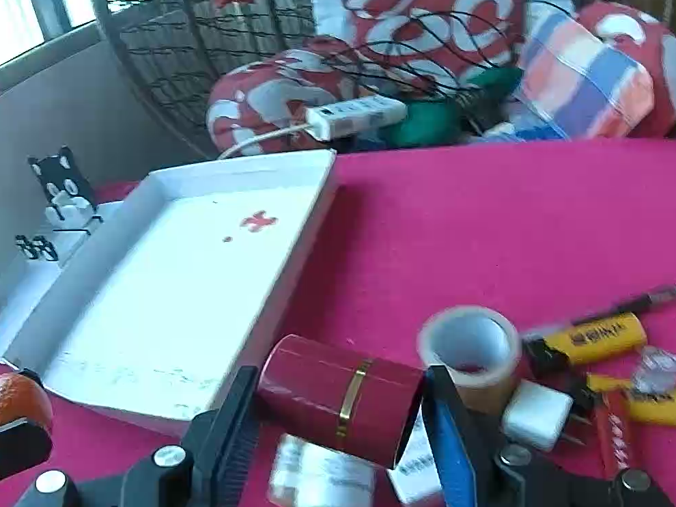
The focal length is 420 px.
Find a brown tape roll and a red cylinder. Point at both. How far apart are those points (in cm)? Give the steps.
Brown tape roll: at (472, 350), depth ≈ 21.2 cm
Red cylinder: at (339, 400), depth ≈ 10.0 cm
Difference across the image ≈ 7.1 cm
Depth difference = 21.2 − 10.0 = 11.2 cm
Straight-line distance = √(difference across the image² + depth difference²) = √(7.1² + 11.2²) = 13.3 cm
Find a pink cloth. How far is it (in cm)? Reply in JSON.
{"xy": [620, 227], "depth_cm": 29.0}
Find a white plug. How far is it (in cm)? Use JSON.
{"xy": [537, 415], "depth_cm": 18.1}
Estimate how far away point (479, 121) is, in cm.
55.4
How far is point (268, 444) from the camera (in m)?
0.232
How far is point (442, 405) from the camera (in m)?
0.097
